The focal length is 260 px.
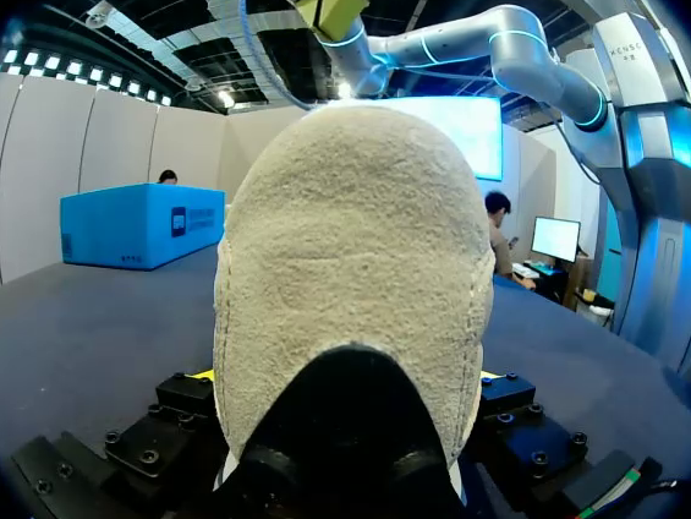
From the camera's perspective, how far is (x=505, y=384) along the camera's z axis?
0.226ft

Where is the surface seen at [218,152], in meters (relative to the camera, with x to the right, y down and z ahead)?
(-1.362, -1.151, 2.365)

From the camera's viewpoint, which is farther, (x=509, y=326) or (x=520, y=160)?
(x=520, y=160)

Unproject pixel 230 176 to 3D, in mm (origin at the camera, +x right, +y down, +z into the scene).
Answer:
(-1204, -869, 2428)

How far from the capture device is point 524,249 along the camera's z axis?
218.9 cm

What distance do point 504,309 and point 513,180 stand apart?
7.795 ft

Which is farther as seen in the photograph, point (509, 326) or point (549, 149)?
point (549, 149)

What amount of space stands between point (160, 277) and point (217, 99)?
17.365 feet

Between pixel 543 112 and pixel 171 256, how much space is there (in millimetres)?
4280

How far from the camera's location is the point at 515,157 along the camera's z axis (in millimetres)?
1988

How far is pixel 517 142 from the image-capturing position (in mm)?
1973

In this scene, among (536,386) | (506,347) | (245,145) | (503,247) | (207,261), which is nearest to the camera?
(536,386)

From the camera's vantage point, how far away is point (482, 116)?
4.874ft

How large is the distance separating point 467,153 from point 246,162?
206.4 cm

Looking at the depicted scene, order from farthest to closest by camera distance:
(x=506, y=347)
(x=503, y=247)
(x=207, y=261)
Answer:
(x=503, y=247) > (x=207, y=261) > (x=506, y=347)

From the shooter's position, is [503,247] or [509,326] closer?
[509,326]

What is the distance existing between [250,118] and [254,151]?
402 millimetres

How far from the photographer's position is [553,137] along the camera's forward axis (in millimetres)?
2455

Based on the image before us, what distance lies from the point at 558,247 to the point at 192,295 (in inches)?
104.91

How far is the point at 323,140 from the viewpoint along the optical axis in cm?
5.6

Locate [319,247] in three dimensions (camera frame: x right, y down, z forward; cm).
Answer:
(-0.5, -0.2, 5.4)

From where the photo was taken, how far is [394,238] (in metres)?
0.055

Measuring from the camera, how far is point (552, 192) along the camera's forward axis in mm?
2208
